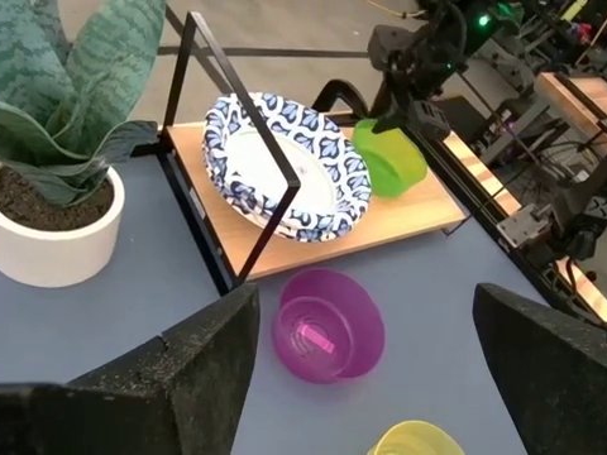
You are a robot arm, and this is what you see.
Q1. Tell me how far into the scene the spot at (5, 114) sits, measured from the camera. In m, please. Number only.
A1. 0.216

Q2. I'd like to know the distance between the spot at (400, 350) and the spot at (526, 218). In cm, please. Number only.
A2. 43.4

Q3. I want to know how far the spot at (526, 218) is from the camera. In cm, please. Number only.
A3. 73.6

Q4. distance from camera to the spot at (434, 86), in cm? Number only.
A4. 47.7

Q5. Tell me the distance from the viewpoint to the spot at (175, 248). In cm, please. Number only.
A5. 42.9

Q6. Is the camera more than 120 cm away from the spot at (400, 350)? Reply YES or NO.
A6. NO.

